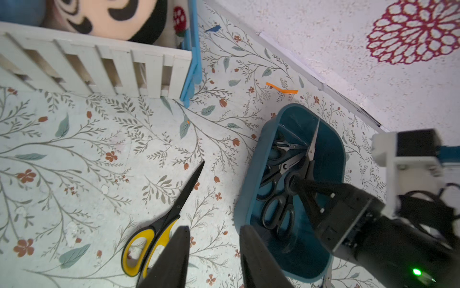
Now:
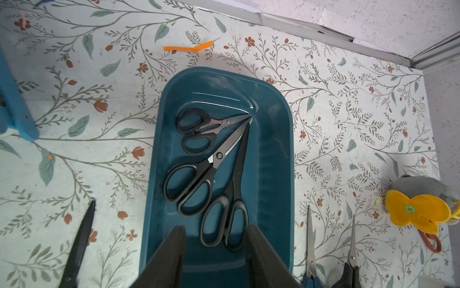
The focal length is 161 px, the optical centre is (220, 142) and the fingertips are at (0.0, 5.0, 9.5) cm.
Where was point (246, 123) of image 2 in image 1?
[304, 152]
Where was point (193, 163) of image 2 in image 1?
[269, 164]
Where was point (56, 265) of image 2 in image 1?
[171, 194]
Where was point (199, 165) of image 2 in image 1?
[272, 167]
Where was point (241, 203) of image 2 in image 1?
[292, 207]
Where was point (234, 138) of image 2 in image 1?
[296, 159]
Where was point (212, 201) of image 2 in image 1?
[274, 196]
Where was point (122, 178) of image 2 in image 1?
[222, 154]
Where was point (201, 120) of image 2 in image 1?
[278, 138]
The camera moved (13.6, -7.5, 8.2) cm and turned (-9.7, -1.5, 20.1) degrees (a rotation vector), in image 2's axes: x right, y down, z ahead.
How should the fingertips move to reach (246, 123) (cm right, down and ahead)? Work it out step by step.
Match in image 1: (304, 152)
Lens distortion: small
Without the rotation = (304, 152) rotated by (9.7, 1.5, -20.1) degrees = (304, 94)
Parallax in x = 304 - 246 = 58 px
Pixels from centre = 304 - 220 = 84 px
Depth = (focal length * move right - pixels from centre * move ahead) / parallax = (161 * 13.6 - 84 * 8.2) / 58 = (2189.6 - 688.8) / 58 = 1500.8 / 58 = 25.9 cm
Right of the camera ~ 4.1 cm
Down from the camera ~ -2.9 cm
Offset = (right, down, depth) - fingertips = (4.1, -2.9, 25.9) - (0.0, 5.0, 9.5) = (4.1, -7.9, 16.4) cm
Is that point where the fingertips would close? no
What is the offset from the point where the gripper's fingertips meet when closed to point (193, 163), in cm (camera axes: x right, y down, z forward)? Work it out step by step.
Match in image 1: (269, 164)
Lens distortion: small
Without the rotation = (269, 164) rotated by (9.7, 1.5, -20.1) degrees = (273, 118)
Parallax in x = 273 - 193 = 80 px
Pixels from centre = 273 - 220 = 53 px
Depth = (focal length * move right - pixels from centre * move ahead) / parallax = (161 * 13.6 - 53 * 8.2) / 80 = (2189.6 - 434.6) / 80 = 1755 / 80 = 21.9 cm
Right of the camera ~ -3.7 cm
Down from the camera ~ 2.7 cm
Offset = (right, down, depth) - fingertips = (-3.7, 2.7, 21.9) - (0.0, 5.0, 9.5) = (-3.7, -2.3, 12.4) cm
Is that point where the fingertips would close? no
